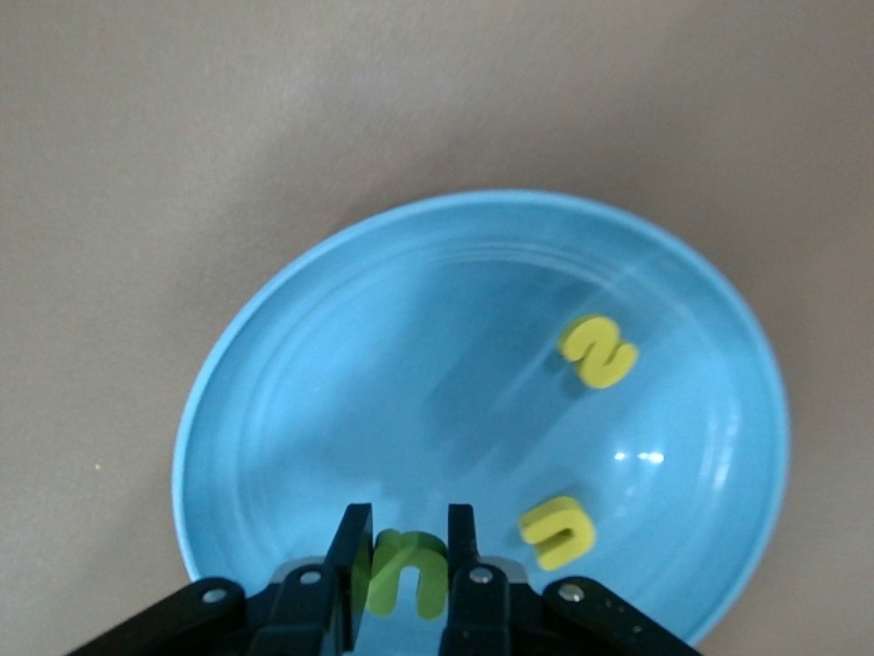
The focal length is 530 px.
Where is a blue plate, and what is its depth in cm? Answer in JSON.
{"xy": [392, 375], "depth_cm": 17.6}
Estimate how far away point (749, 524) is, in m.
0.18
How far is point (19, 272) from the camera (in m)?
0.16
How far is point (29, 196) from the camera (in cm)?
15.4
